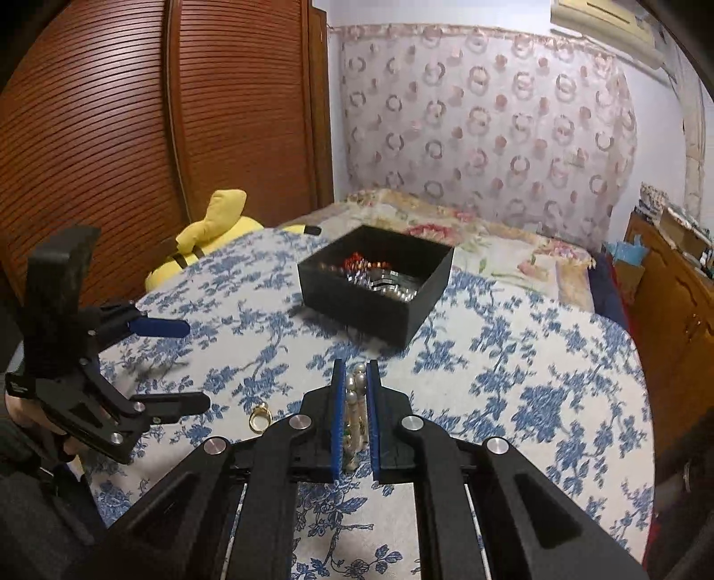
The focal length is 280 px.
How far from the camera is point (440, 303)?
0.31 metres

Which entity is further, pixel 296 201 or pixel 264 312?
pixel 296 201

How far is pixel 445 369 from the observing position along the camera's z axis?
0.23 meters

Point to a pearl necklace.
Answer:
(354, 401)

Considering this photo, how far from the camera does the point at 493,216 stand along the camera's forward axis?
1822mm

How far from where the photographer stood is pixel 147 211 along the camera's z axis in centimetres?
68.2

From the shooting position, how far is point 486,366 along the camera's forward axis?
23.3 cm

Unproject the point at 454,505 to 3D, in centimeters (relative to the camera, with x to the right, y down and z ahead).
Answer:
(2.3, 4.7, 4.7)

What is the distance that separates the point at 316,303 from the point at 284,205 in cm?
107.1

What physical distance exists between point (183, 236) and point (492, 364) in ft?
2.28

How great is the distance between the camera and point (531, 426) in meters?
0.18

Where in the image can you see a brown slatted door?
(133, 133)

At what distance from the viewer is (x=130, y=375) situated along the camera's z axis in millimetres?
225

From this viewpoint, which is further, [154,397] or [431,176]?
[431,176]

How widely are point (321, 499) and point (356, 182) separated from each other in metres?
2.40

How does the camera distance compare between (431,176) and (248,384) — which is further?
(431,176)

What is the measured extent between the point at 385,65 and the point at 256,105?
4.445ft

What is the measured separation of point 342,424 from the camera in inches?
3.35

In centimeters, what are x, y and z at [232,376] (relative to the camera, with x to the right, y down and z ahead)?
(-11.6, 7.1, 23.5)
